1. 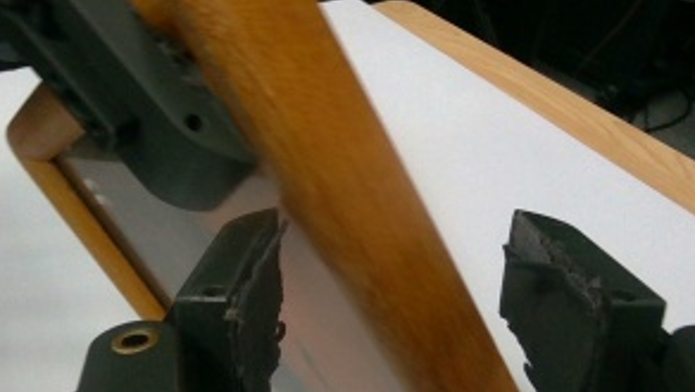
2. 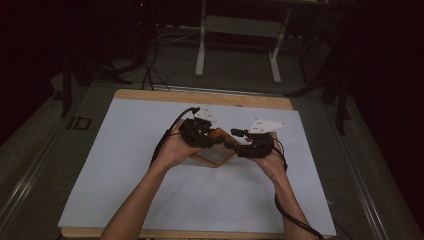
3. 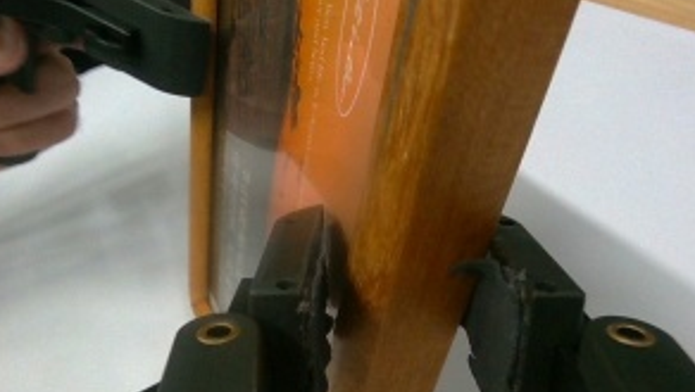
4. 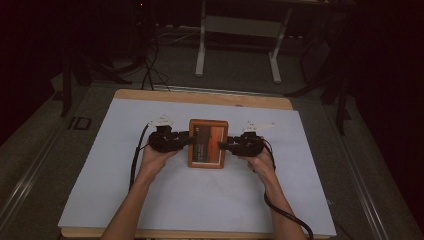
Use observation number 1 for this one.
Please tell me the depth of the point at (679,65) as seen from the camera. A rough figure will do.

64 in

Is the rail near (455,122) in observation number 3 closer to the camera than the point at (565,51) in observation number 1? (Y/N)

Y

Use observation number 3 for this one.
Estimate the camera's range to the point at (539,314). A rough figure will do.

3 in

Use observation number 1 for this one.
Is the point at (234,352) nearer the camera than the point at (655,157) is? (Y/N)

Y

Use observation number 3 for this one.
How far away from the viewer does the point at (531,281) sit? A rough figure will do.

3 in

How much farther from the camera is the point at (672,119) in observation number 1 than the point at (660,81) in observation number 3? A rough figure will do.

55 in

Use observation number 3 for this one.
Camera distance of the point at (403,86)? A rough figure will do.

3 in

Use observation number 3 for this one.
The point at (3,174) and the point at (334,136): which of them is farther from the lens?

the point at (3,174)

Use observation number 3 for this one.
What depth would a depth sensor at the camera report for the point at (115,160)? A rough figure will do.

14 in

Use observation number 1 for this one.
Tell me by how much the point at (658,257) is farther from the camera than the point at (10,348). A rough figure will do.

2 in

